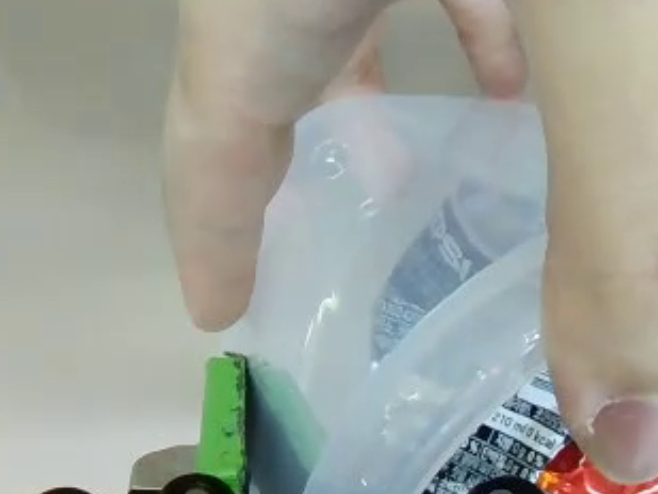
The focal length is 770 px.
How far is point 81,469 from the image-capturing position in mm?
353

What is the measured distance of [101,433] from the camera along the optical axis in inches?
13.66

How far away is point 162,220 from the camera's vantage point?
0.310m

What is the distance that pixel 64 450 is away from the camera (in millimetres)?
344

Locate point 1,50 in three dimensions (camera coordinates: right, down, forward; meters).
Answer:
(-0.117, -0.071, 0.254)

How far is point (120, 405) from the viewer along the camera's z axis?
13.54 inches

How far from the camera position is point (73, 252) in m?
0.301

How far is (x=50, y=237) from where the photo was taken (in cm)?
29.5

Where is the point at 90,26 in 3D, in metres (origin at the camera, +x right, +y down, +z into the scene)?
(-0.086, -0.081, 0.264)

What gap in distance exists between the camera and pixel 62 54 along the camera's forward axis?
0.264 m

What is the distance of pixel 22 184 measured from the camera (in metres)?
0.280
